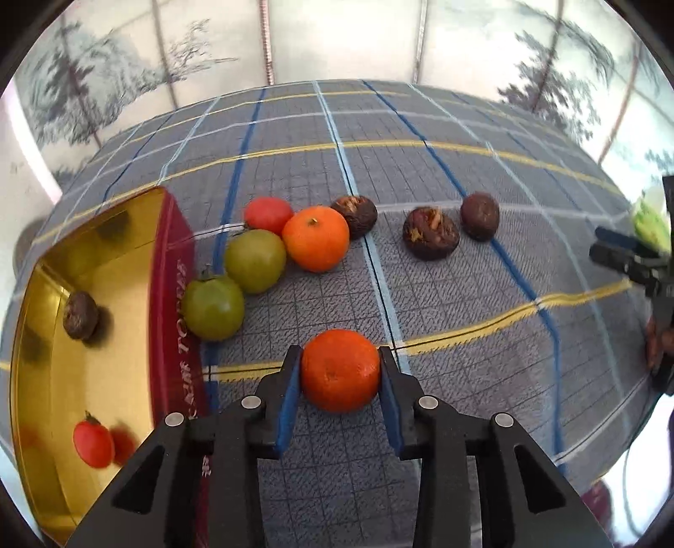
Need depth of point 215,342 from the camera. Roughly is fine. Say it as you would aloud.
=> Fourteen centimetres.
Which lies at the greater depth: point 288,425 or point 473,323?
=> Point 473,323.
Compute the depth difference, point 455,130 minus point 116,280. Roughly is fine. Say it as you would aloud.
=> Fourteen centimetres.
